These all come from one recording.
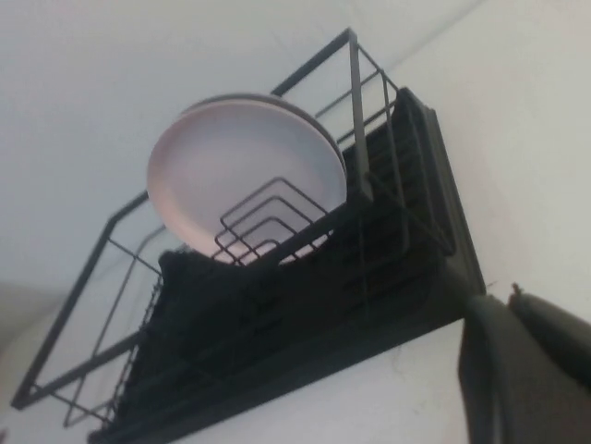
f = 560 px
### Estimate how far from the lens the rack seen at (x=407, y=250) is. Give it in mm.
Roughly 413 mm

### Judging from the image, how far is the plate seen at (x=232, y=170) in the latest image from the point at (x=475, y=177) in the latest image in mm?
Roughly 218 mm

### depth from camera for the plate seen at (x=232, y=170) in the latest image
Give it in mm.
Roughly 521 mm

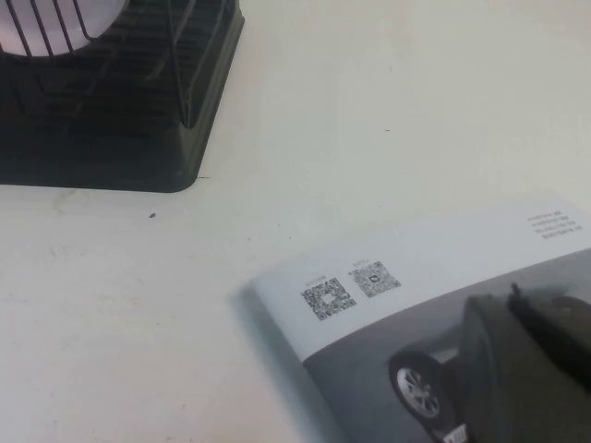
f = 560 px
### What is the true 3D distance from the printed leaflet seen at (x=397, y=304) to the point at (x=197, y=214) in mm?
Roughly 138 mm

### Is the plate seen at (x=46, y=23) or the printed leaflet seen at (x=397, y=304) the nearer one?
The printed leaflet

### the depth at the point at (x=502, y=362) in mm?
Roughly 86 mm

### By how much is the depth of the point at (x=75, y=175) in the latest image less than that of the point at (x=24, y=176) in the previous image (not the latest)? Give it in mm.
502 mm

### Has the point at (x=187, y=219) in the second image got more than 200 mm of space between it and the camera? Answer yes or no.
Yes

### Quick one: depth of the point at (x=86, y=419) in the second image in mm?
Roughly 238 mm

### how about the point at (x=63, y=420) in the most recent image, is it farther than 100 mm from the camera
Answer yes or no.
Yes

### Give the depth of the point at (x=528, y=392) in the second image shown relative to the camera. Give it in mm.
Roughly 76 mm

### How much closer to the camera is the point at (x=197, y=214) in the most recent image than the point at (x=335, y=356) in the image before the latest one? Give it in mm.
96 mm

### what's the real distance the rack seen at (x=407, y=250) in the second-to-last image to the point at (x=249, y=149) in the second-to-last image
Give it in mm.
Roughly 176 mm

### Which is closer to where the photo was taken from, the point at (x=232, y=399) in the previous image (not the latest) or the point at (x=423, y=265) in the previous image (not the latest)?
The point at (x=423, y=265) in the previous image (not the latest)

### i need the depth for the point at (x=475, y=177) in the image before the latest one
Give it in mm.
Roughly 491 mm

